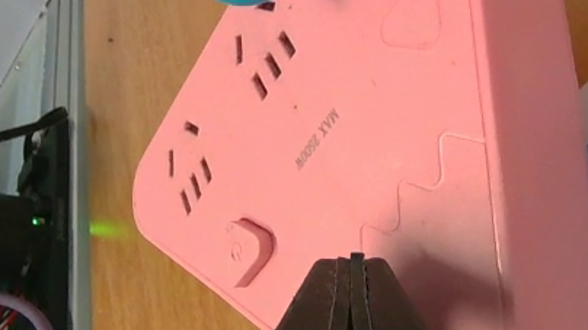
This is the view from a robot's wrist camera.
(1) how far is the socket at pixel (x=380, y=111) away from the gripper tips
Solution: Close to 3.2 cm.
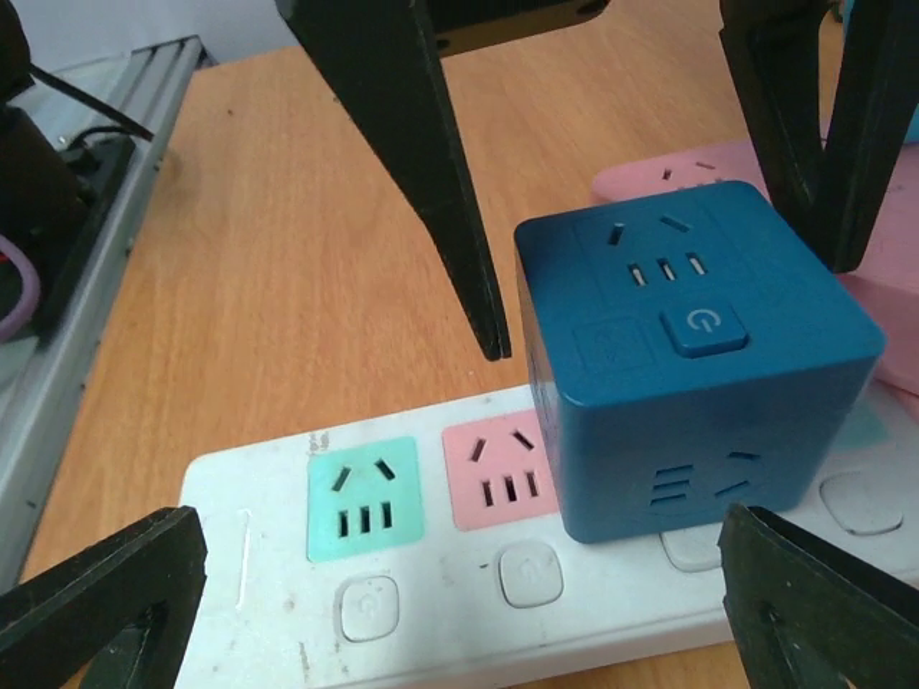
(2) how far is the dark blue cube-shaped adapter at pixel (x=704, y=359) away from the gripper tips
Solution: Close to 5.4 cm.
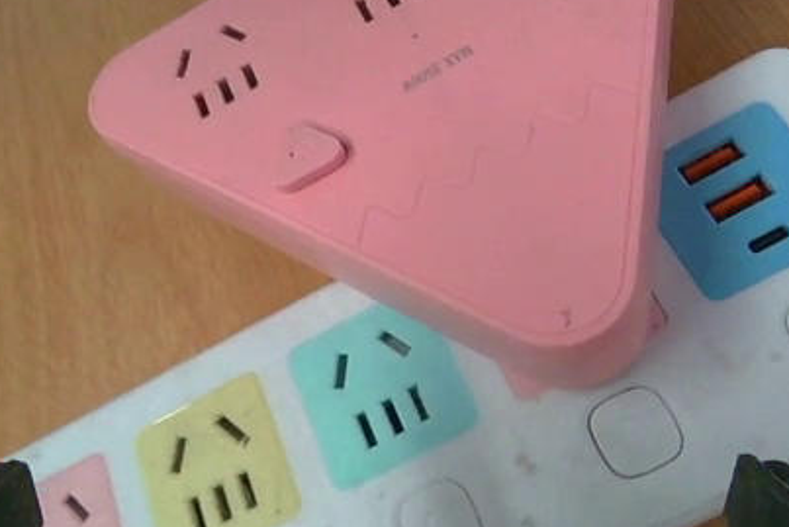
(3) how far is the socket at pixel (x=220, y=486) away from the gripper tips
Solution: Close to 8.3 cm.
